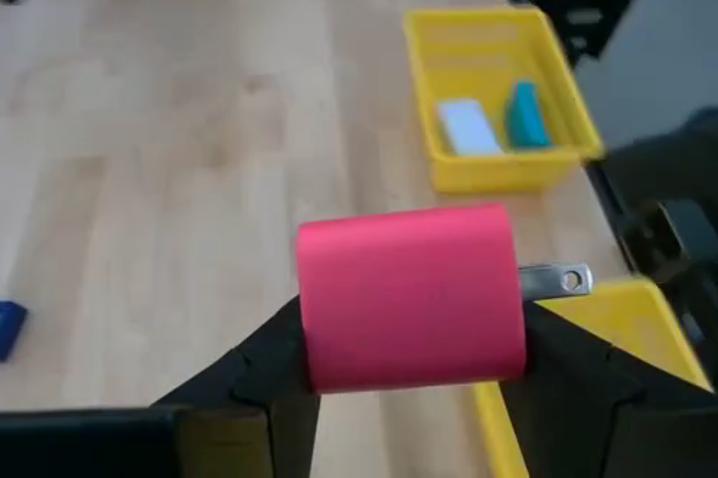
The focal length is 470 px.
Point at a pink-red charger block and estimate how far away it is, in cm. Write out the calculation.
Location: (410, 298)
Endpoints: (301, 310), (523, 289)
Span in the image = √((523 - 301)² + (310 - 289)²) = 223 px
Actual span ≈ 3.9 cm
Depth = focal length × actual span / span in the image = 470 × 3.9 / 223 = 8.2 cm
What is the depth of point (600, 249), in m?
0.33
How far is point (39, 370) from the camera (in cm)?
27.9
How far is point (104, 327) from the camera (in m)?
0.29
